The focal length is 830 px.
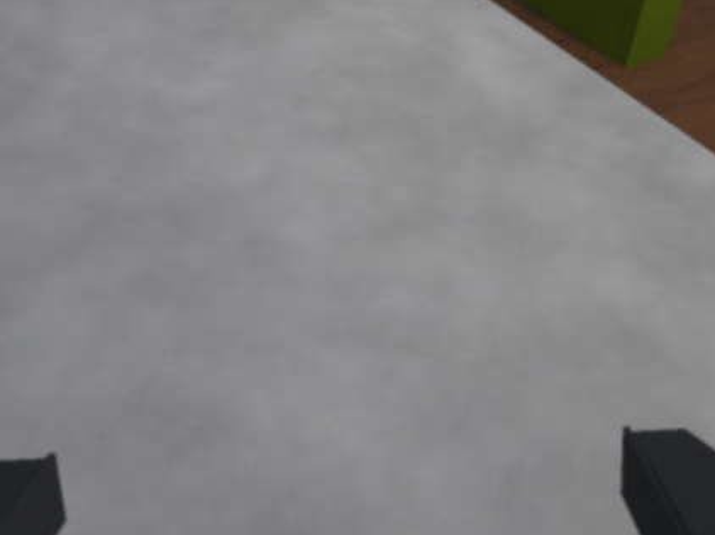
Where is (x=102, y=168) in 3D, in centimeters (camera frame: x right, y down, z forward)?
(-9.9, -3.9, 33.0)

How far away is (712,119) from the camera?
2.095m

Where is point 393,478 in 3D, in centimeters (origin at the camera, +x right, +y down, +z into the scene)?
(1.0, 5.9, 23.5)

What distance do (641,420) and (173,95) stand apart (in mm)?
240

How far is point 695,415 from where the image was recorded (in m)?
0.253

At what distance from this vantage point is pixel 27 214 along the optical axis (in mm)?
309

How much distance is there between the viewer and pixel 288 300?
0.926ft

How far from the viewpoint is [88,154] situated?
0.335m

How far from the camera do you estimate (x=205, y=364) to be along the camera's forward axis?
262mm

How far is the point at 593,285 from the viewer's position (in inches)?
11.52

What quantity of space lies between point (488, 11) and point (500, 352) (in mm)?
246

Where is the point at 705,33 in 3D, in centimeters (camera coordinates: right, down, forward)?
(107.9, -72.6, 244.9)

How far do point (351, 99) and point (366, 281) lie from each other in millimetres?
117

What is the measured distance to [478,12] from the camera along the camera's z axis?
0.442m

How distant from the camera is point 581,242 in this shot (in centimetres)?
30.9

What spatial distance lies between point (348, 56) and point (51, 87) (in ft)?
0.444
